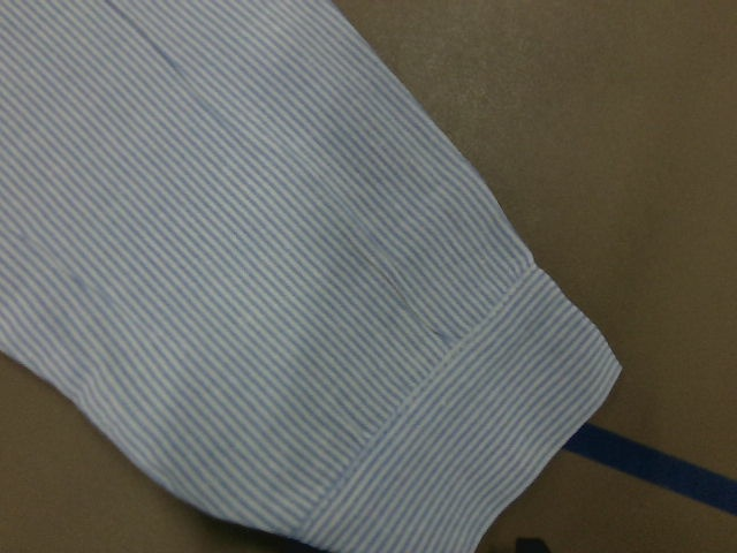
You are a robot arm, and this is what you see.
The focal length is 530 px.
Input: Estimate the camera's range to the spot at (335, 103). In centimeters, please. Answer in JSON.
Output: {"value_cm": 17.0}
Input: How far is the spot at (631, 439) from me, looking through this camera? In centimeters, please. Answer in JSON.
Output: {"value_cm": 16.4}
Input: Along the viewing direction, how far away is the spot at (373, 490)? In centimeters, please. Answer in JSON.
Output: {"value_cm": 15.5}
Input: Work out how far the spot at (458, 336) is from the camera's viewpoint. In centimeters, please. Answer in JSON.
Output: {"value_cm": 16.5}
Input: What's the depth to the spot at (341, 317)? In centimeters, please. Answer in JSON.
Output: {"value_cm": 16.1}
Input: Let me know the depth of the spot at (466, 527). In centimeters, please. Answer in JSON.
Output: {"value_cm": 15.7}
